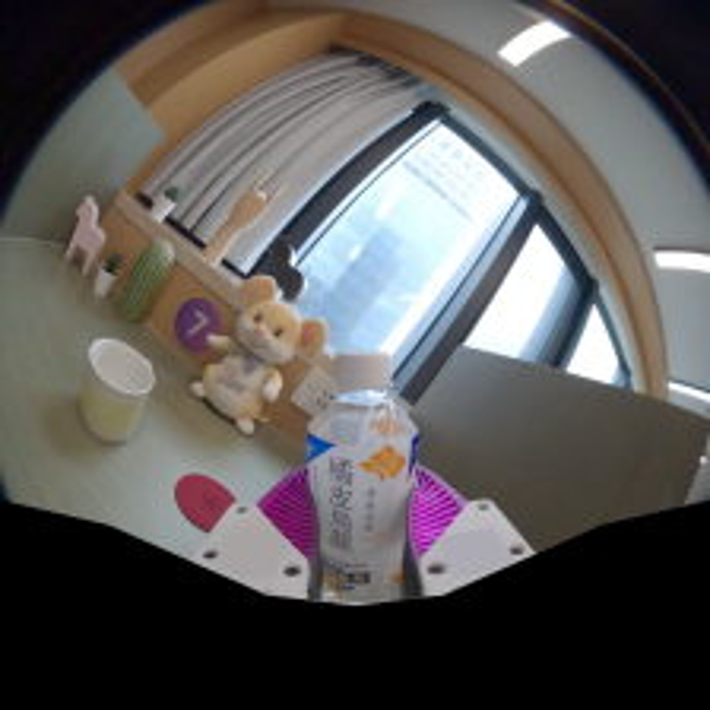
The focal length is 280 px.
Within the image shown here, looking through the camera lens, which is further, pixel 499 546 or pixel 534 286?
pixel 534 286

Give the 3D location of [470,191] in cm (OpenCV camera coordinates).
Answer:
(63.0, -89.3, 123.8)

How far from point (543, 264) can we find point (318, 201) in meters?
1.35

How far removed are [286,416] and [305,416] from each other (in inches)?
1.66

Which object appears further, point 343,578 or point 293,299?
point 293,299

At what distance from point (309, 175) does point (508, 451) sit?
1007 millimetres

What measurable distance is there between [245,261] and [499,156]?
152.9 centimetres

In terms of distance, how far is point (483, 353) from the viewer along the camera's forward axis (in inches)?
19.66

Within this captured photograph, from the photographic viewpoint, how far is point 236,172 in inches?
28.65

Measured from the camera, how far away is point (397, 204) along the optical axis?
118.9cm

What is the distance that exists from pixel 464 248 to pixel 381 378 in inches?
55.84

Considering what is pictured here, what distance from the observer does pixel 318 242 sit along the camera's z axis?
3.810 feet

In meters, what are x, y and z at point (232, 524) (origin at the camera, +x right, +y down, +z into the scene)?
(-0.046, 0.063, 0.081)

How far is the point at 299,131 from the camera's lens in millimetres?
762

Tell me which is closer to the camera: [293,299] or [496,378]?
[496,378]

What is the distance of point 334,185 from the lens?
101.9 centimetres

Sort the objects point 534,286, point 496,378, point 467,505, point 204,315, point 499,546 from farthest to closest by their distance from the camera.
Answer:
point 534,286 > point 204,315 > point 496,378 > point 467,505 > point 499,546

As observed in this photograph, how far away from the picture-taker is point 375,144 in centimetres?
101.7

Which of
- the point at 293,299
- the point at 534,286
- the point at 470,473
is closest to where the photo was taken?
the point at 470,473

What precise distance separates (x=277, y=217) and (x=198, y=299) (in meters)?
0.48

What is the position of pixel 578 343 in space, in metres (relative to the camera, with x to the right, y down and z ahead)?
(1.410, -0.064, 1.327)

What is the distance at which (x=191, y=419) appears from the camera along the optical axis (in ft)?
1.26

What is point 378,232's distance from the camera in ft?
3.94
